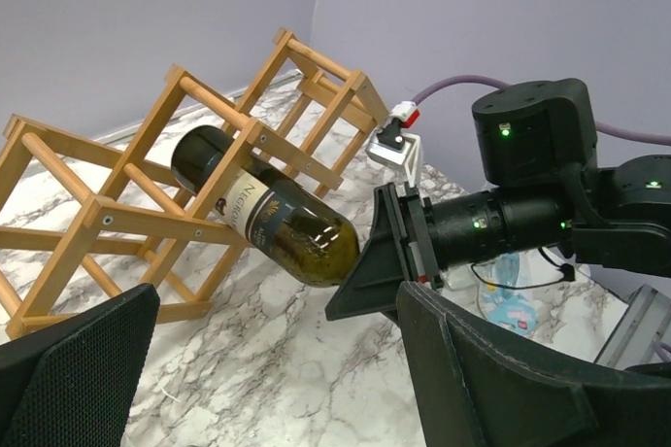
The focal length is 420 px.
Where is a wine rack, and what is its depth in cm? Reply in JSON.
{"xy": [174, 225], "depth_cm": 36.3}
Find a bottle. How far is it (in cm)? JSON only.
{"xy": [288, 223], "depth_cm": 36.9}
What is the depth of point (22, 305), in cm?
31.1
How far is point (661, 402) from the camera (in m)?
0.046
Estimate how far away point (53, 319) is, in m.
0.329
